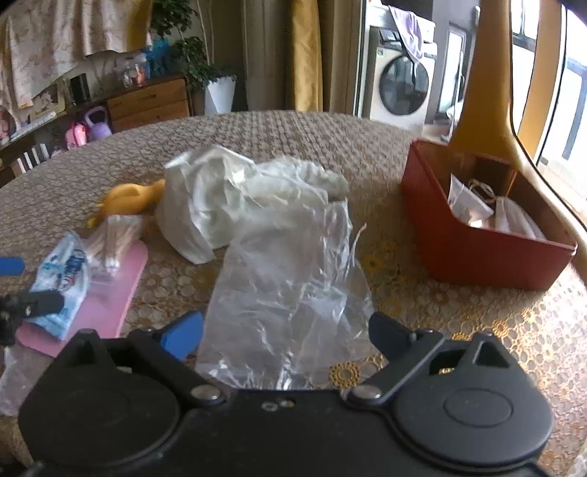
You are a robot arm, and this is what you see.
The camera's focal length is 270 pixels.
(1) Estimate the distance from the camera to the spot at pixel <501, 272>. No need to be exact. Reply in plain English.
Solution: Its depth is about 19 centimetres.
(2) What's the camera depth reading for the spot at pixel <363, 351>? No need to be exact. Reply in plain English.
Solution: 18 centimetres or so.
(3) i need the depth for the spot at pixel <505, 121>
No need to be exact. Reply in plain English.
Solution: I'd estimate 50 centimetres.
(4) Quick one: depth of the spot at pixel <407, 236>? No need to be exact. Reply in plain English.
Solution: It's 26 centimetres away.
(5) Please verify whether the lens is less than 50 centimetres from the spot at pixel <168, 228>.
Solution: Yes.
